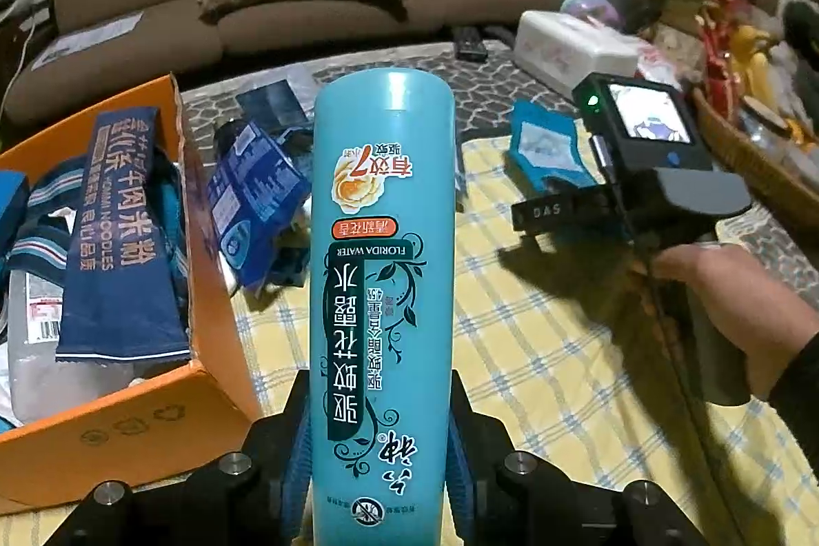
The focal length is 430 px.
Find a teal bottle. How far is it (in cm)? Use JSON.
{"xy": [385, 127], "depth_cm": 9.4}
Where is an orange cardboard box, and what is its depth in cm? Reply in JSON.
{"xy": [193, 413], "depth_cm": 15.2}
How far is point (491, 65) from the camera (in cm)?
59.3
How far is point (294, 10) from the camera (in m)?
0.88
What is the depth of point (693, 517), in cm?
17.6
